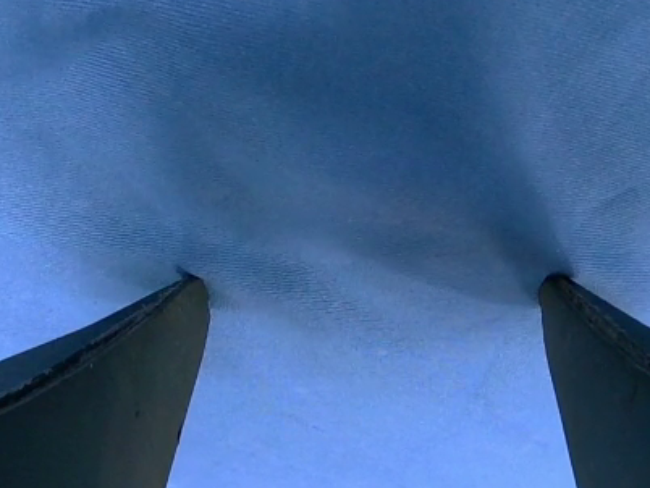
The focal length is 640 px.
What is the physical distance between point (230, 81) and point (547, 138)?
2.36 inches

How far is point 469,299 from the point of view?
14.8 cm

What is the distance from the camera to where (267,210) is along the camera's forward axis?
0.446 ft

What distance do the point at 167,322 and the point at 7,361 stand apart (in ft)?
0.108

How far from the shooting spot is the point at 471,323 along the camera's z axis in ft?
0.505

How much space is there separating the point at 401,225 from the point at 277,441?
0.093 meters

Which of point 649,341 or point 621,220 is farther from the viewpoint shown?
point 621,220

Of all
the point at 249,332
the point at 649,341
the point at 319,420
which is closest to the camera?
the point at 649,341

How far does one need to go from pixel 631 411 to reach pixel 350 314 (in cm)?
7.6

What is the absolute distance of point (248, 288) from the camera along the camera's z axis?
0.152 metres

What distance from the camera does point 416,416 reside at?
0.597 ft

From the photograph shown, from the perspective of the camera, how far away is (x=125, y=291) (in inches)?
6.17

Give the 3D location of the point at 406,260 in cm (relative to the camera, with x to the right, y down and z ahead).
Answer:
(1.8, 0.4, 14.2)

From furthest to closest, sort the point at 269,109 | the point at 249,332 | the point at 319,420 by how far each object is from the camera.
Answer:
the point at 319,420 > the point at 249,332 > the point at 269,109

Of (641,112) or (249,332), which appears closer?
(641,112)

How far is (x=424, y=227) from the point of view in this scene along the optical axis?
0.442 feet

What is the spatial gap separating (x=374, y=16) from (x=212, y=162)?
44mm

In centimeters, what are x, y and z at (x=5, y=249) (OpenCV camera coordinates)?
(-7.1, 0.1, 15.1)

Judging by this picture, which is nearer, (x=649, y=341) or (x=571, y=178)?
(x=649, y=341)

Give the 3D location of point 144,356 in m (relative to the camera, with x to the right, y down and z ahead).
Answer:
(-0.031, 0.020, 0.117)

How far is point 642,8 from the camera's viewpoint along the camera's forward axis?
9.8 centimetres

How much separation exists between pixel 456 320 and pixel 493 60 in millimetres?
69

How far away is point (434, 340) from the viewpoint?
15.9 centimetres
